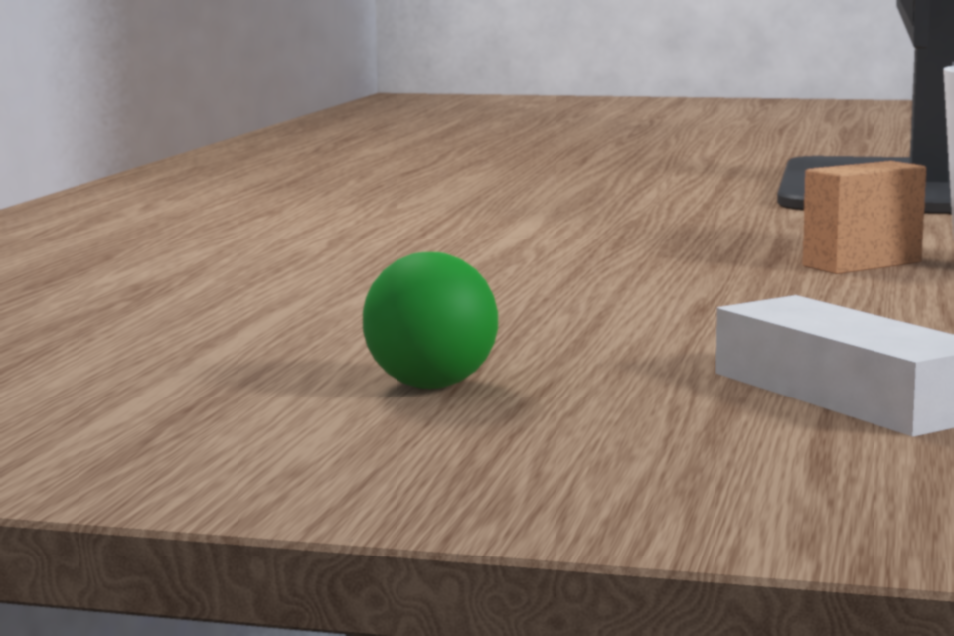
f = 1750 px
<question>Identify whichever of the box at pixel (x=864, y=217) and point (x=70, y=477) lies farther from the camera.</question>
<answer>The box at pixel (x=864, y=217).</answer>
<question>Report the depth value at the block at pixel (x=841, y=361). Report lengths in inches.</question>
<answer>Around 26.8 inches.</answer>
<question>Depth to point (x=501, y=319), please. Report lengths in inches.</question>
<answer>Around 33.7 inches.</answer>
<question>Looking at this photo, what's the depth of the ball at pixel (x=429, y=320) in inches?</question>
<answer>Around 27.4 inches.</answer>
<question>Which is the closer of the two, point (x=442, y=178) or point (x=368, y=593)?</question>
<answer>Point (x=368, y=593).</answer>
